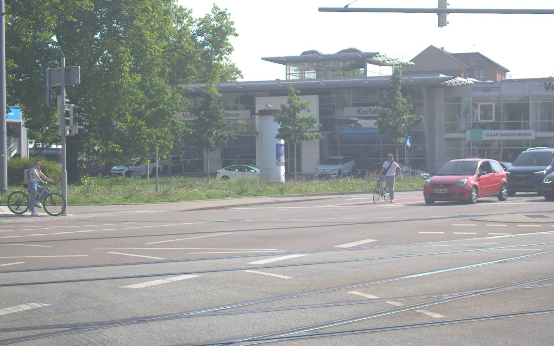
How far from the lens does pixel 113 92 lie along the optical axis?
5001 cm

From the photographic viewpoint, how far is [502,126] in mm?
74945

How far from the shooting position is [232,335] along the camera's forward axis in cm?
832

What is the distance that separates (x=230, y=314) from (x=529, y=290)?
142 inches

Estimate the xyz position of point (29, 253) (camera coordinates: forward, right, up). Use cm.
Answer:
(1508, -375, -128)

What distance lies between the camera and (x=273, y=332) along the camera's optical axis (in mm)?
8540

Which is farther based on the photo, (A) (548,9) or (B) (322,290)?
(A) (548,9)

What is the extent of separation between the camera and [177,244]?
1649 cm

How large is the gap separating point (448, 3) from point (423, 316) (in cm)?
2062

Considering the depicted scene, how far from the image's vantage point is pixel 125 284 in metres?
11.5

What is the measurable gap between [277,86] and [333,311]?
69.5m

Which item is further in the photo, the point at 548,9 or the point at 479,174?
the point at 479,174

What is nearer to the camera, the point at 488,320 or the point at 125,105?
the point at 488,320

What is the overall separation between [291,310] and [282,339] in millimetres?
1499

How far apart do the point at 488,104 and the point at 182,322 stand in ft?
226

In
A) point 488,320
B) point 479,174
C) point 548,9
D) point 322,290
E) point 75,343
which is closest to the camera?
point 75,343

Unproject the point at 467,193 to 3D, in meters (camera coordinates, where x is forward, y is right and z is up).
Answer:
(31.24, 6.07, -0.75)

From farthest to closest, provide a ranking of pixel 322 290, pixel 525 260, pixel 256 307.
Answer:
pixel 525 260, pixel 322 290, pixel 256 307

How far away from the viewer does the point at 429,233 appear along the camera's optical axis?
1896 cm

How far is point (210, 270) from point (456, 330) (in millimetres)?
5129

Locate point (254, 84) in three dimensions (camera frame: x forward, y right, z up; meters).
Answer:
(78.21, -1.61, 6.65)

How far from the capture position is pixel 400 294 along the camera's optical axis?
10.8 metres

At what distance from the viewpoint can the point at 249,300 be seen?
10401 millimetres
